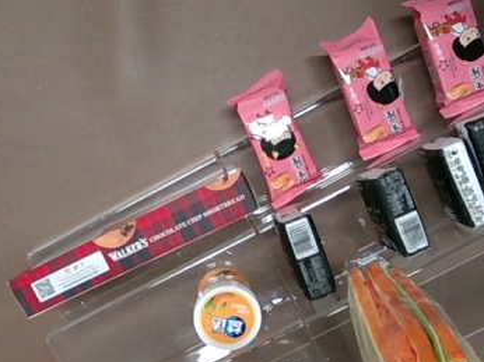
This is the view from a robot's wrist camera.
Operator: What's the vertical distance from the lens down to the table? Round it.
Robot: 59 cm
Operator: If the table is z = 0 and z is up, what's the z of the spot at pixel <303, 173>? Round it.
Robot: 6 cm
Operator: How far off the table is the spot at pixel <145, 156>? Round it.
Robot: 0 cm
